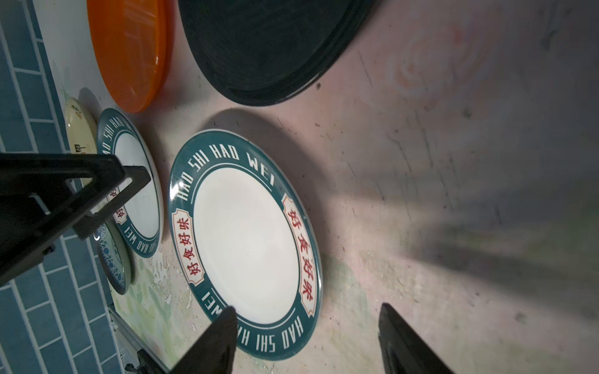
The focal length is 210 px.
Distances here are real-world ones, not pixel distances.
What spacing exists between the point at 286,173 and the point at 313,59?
6.9cm

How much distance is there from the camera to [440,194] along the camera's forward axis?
10.1 cm

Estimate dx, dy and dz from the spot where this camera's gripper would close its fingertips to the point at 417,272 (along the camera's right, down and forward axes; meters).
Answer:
(0.063, -0.010, 0.019)

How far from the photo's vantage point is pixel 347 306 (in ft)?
0.470

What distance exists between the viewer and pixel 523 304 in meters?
0.092

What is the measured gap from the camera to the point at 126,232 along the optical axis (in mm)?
345

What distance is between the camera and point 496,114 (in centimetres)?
8.5

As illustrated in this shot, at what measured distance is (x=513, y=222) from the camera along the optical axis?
0.089 meters

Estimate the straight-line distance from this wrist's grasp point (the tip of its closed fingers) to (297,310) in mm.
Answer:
68

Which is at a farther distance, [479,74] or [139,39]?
[139,39]

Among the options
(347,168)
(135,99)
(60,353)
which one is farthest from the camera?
(60,353)

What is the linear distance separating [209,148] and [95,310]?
67.7 centimetres

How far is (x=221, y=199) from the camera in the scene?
195mm

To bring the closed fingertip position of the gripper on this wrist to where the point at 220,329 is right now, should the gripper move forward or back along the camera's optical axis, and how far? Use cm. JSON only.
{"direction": "back", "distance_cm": 1.7}

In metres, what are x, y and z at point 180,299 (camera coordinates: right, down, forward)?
(-0.172, 0.142, 0.299)

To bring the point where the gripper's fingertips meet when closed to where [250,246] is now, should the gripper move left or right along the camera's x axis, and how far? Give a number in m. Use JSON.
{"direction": "left", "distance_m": 0.045}

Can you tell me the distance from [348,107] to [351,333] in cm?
13.9

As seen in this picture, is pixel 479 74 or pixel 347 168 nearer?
pixel 479 74

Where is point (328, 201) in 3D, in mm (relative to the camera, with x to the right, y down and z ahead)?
(18, 6, 135)

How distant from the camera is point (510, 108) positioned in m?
0.083

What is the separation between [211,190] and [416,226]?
0.169m

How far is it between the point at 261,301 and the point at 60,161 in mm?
177

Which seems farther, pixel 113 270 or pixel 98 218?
pixel 113 270

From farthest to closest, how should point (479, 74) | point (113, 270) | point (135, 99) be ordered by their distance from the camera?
point (113, 270) > point (135, 99) > point (479, 74)

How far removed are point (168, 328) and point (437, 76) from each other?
0.463 m

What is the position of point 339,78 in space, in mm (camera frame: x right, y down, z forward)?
(22, -59, 116)

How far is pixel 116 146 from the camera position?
29.0cm
